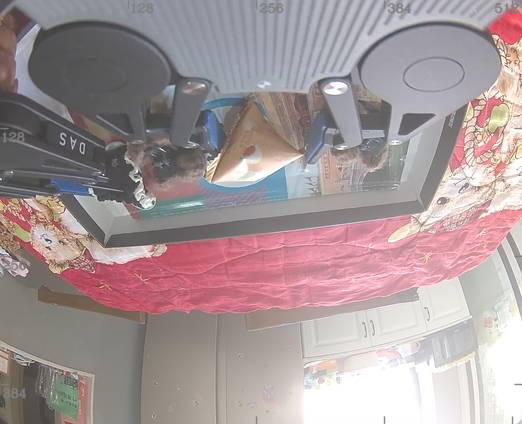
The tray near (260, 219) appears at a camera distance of 8.2 inches.
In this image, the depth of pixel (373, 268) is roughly 13.6 inches.
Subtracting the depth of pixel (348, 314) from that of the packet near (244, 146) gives -53.3 inches.
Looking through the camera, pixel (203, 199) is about 8.3 inches away.
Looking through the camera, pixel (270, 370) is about 41.2 inches away.
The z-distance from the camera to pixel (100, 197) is 6.5 inches.
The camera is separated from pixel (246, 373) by 41.2 inches.
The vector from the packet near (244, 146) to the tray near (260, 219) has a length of 3.5 inches.
